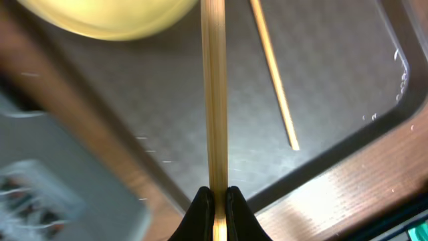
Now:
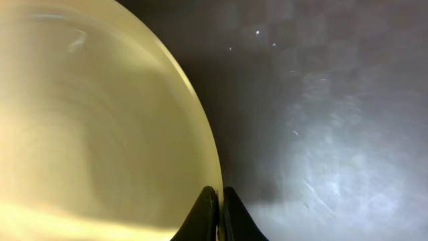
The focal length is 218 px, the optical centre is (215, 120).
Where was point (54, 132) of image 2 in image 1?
out of view
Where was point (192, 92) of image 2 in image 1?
out of view
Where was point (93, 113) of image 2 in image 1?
out of view
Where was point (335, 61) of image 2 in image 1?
out of view
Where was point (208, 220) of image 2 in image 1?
on the gripper
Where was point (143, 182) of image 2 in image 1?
out of view
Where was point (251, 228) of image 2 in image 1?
on the gripper
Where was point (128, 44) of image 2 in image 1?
out of view
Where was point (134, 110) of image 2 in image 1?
out of view
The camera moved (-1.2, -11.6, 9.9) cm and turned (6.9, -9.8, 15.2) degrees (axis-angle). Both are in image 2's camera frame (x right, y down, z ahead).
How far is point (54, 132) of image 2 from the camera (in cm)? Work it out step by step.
Same point in image 1: out of view, so can't triangulate
Depth by eye ≈ 11.5 cm
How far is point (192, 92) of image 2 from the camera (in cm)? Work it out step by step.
Same point in image 1: out of view, so can't triangulate
Depth by eye ≈ 10.4 cm
